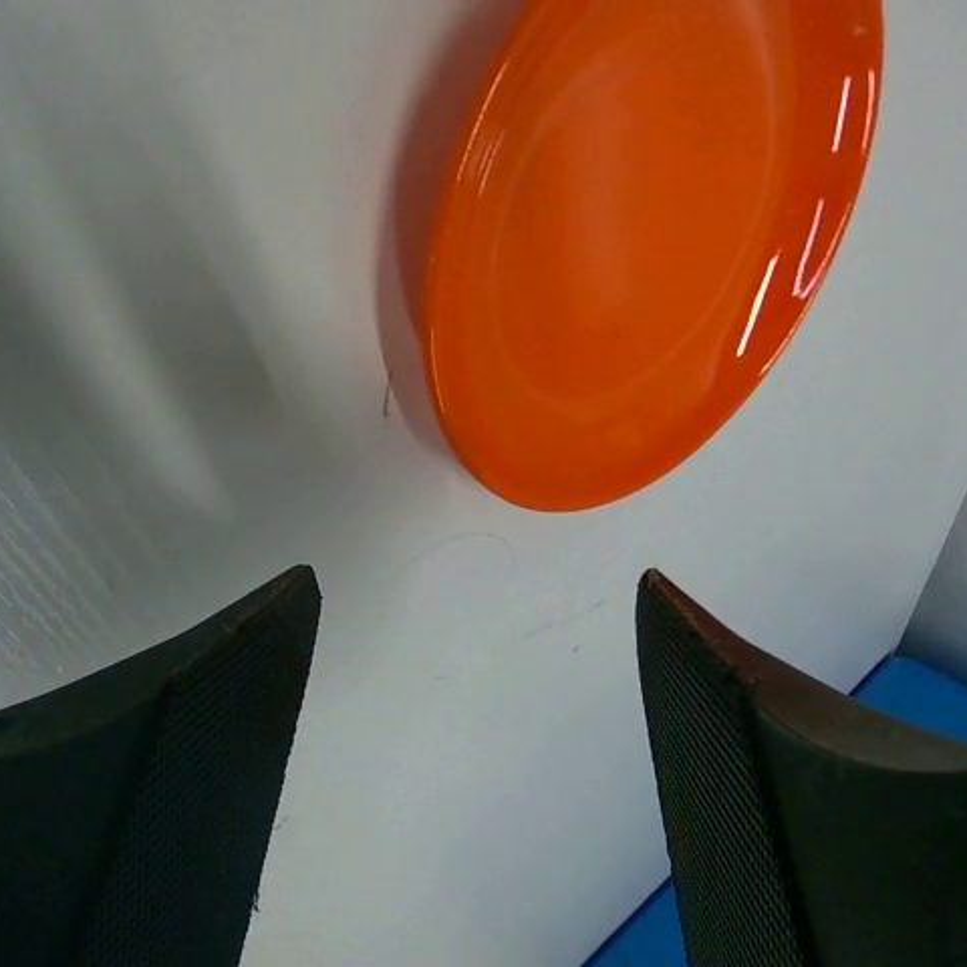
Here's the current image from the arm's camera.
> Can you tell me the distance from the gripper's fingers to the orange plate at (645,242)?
About 9.8 cm.
